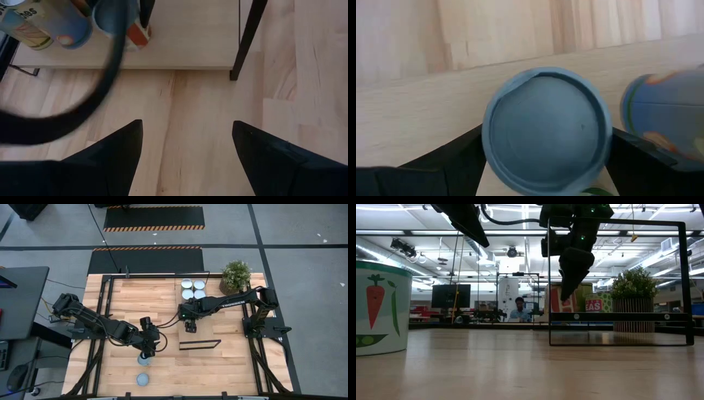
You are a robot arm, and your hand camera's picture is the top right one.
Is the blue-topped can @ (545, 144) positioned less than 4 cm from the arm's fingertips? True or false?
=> true
